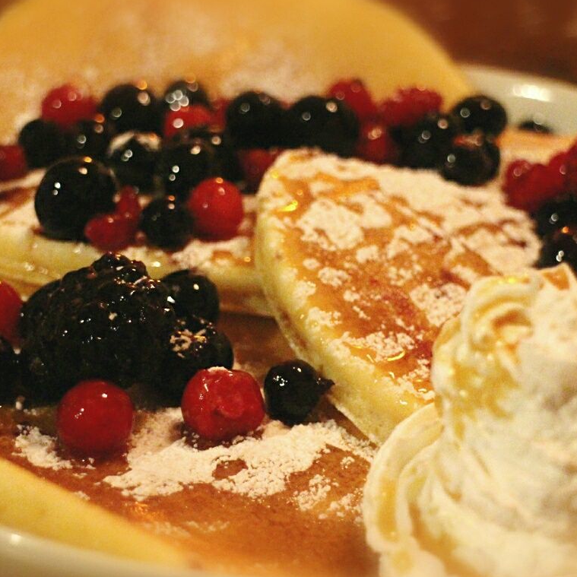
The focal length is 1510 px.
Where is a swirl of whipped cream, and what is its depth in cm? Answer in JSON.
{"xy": [539, 448], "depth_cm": 16.3}
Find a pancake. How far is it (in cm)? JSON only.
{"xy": [178, 45], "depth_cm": 28.6}
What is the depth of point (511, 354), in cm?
16.4
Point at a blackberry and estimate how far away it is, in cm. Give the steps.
Location: (91, 328)
Edges: (23, 372), (157, 285)
Size in the image = sqrt((157 - 23)**2 + (372 - 285)**2) = 160 px
Real size ~ 2.0 cm
Depth = focal length * real size / size in the image = 1510 * 2.0 / 160 = 18.9 cm
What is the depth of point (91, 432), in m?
0.182
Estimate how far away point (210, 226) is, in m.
0.223
